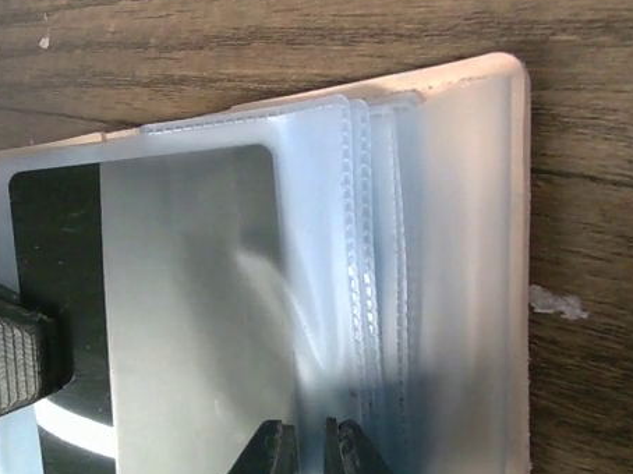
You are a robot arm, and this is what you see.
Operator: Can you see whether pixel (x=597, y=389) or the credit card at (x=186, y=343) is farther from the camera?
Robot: credit card at (x=186, y=343)
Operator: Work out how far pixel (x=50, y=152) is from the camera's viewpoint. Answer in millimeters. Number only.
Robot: 145
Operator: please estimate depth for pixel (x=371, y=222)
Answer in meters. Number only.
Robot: 0.093
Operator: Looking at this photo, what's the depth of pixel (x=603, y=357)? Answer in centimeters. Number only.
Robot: 8.1
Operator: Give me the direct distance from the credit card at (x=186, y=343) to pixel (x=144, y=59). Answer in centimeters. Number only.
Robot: 7.5
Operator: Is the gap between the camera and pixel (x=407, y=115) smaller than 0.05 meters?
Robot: no
